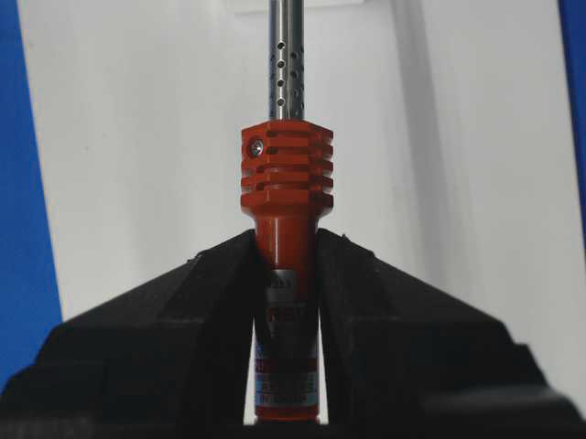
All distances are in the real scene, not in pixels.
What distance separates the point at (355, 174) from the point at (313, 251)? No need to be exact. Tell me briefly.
Roughly 10 centimetres in a straight line.
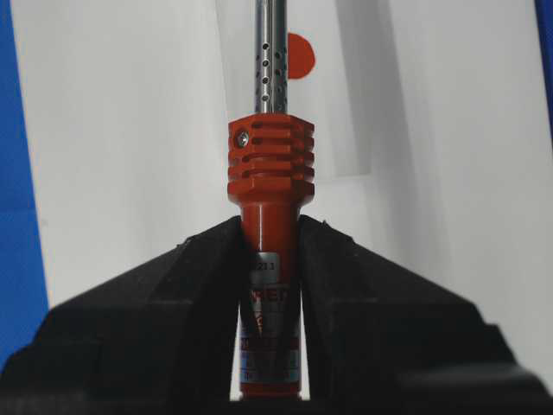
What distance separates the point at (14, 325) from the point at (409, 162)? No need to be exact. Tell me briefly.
Roughly 18 centimetres in a straight line.
